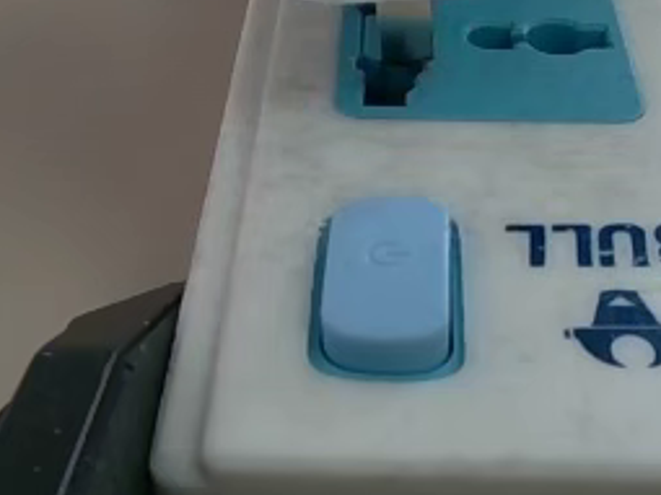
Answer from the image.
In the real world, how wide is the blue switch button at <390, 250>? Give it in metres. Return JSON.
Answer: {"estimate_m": 0.012}
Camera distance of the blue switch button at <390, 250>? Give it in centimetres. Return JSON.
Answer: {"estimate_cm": 9.1}
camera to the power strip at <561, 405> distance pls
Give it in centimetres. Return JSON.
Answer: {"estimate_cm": 7.9}
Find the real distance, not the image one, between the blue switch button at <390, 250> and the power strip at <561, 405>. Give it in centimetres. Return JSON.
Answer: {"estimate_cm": 2.1}
